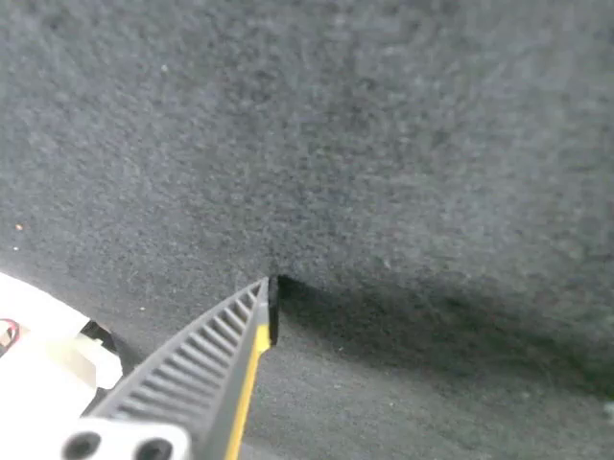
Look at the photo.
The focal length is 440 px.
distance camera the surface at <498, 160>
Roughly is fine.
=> 9 cm, roughly.
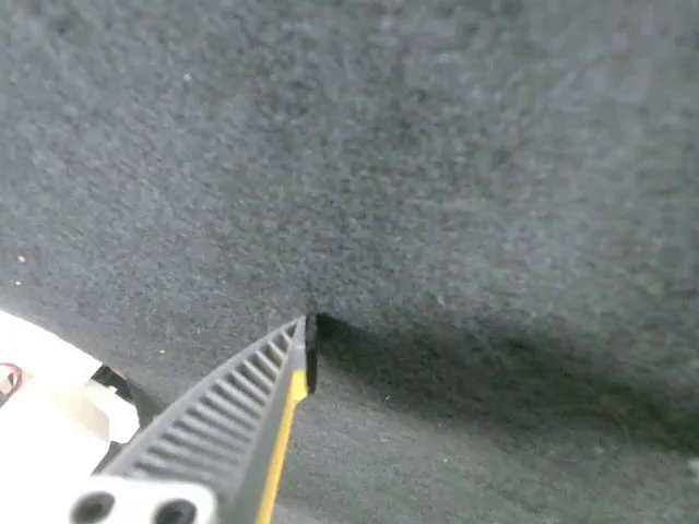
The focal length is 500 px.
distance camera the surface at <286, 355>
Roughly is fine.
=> 11 cm, roughly.
